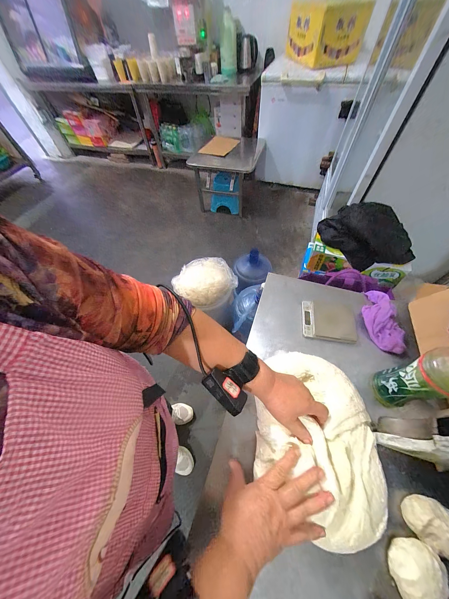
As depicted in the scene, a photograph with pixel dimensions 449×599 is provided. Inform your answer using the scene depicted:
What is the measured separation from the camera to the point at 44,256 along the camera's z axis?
182mm

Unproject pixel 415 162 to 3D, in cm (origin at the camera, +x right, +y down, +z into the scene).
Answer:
(67.3, -48.1, 71.1)

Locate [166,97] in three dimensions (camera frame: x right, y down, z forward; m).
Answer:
(-0.574, -2.016, 2.014)

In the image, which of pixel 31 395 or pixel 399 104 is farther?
pixel 399 104

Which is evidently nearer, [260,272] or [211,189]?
[260,272]

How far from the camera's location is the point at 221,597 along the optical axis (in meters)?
0.22

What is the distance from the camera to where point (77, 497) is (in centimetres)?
16.2

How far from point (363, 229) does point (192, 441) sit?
4.243 ft

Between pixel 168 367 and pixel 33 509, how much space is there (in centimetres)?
113.0

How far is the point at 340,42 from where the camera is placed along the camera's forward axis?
1.55 meters

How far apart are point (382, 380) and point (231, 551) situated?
0.38 m

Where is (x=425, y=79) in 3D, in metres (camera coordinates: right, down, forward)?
(0.545, -0.598, 0.549)

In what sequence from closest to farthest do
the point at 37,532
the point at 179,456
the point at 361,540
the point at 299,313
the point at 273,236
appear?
the point at 37,532 < the point at 361,540 < the point at 299,313 < the point at 179,456 < the point at 273,236

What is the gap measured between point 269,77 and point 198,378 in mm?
2391

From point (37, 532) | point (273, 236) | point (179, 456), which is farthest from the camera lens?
point (273, 236)

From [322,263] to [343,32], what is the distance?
200.7 cm

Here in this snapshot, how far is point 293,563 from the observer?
32.3cm

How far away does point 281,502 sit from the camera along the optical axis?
0.920ft

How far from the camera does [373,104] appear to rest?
1069 mm

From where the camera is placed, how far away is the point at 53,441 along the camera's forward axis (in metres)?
0.16

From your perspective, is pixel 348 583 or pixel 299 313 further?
pixel 299 313

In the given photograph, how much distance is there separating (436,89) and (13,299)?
103.1 centimetres

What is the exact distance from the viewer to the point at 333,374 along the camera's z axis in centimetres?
41.3
